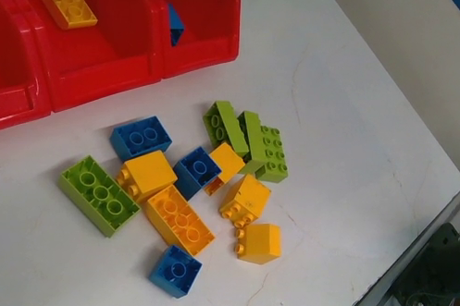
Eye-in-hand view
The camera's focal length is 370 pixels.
<question>I need the width of the long lime green brick at [86, 184].</question>
<answer>Approximately 37 millimeters.</answer>
<question>What's the end-to-end length of the orange-yellow brick at [168, 212]?</question>
<answer>That's around 63 millimeters.</answer>
<question>What's the physical length of the long lime green brick at [86, 184]?</question>
<answer>I'd put the long lime green brick at [86, 184] at 63 millimeters.</answer>
<question>How wide is the orange-yellow brick at [168, 212] where the fingers would close on it?</question>
<answer>Somewhere near 36 millimeters.</answer>
<question>Need depth of the small blue brick at [135, 139] from the camera.</question>
<answer>I'd estimate 341 millimeters.</answer>
<question>Please determine how far apart the small blue brick at [135, 139] and the long lime green brick at [86, 184] are.</question>
<answer>I'd say 67 millimeters.</answer>
<question>Could you estimate how far the orange-yellow brick at [168, 212] is from the camera?</question>
<answer>Maybe 321 millimeters.</answer>
